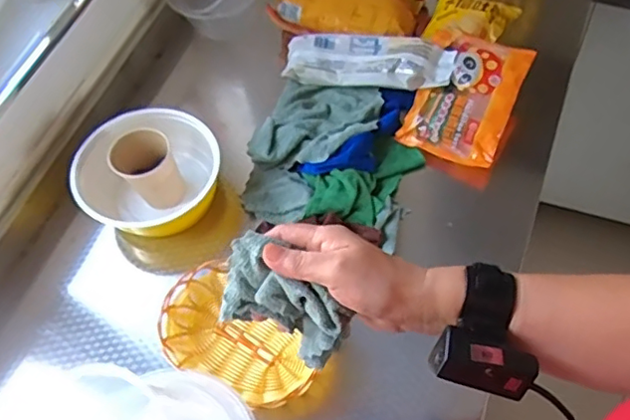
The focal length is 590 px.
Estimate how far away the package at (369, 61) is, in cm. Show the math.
Opposite edges: (287, 56), (455, 66)
Physical size ≈ 22.9 cm
Apparent size = √((455 - 287)² + (66 - 56)²) = 168 px
Depth = focal length · physical size / apparent size = 590 · 22.9 / 168 = 80.4 cm
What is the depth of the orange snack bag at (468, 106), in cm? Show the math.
Opposite edges: (488, 42), (441, 159)
Physical size ≈ 16.7 cm
Apparent size = √((488 - 441)² + (159 - 42)²) = 126 px
Depth = focal length · physical size / apparent size = 590 · 16.7 / 126 = 78.2 cm
